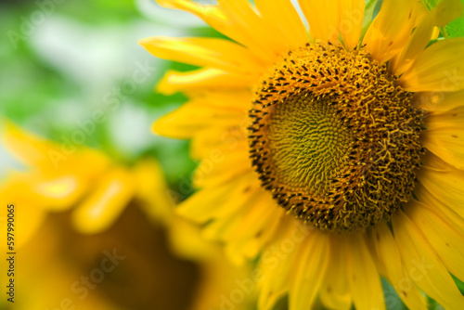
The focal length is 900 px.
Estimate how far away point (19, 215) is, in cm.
53.7
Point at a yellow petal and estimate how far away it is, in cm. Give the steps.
Position in the image: (206, 54)
Edge pixels: (140, 42), (262, 64)
Apparent size = √((262 - 140)² + (64 - 42)²) = 124 px
Actual size ≈ 6.7 cm
Depth = focal length × actual size / apparent size = 900 × 6.7 / 124 = 48.6 cm
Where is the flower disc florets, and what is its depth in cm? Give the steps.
Position in the image: (336, 138)
Edge pixels: (293, 51), (377, 222)
Apparent size = √((377 - 293)² + (222 - 51)²) = 191 px
Actual size ≈ 9.7 cm
Depth = focal length × actual size / apparent size = 900 × 9.7 / 191 = 45.7 cm
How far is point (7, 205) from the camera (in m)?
0.534
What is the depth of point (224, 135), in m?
0.518
